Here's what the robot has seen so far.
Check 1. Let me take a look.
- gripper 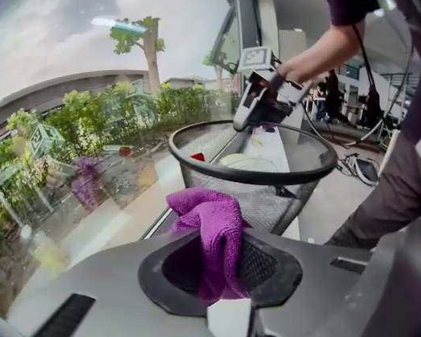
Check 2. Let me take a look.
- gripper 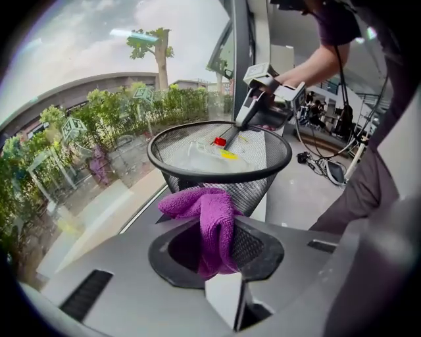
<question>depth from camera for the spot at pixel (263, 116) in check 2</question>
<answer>0.218 m</answer>
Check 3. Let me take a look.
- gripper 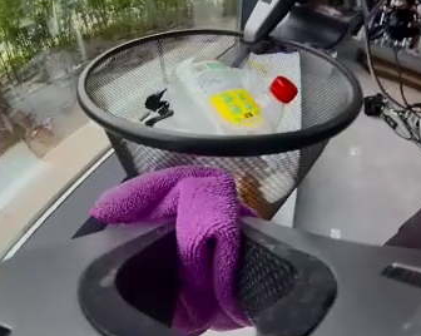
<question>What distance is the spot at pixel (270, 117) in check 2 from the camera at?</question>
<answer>0.211 m</answer>
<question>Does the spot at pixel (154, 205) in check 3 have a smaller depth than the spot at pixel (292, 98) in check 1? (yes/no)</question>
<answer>yes</answer>
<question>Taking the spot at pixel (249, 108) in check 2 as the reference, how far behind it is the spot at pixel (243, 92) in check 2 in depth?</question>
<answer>0.618 m</answer>
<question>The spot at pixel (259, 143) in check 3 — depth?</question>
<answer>0.100 m</answer>
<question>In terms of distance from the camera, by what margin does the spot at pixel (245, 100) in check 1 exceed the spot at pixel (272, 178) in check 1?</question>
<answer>0.124 m</answer>
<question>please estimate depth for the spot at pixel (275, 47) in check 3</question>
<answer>0.204 m</answer>
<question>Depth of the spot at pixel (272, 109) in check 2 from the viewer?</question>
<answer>0.199 m</answer>
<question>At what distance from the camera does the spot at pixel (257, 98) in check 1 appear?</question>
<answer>0.211 m</answer>
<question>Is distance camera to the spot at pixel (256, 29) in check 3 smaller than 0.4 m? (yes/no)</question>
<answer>yes</answer>
